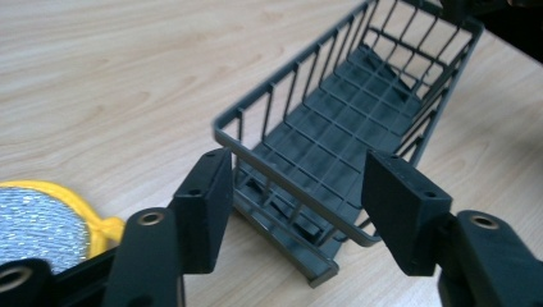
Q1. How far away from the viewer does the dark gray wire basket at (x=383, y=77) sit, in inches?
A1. 11.5

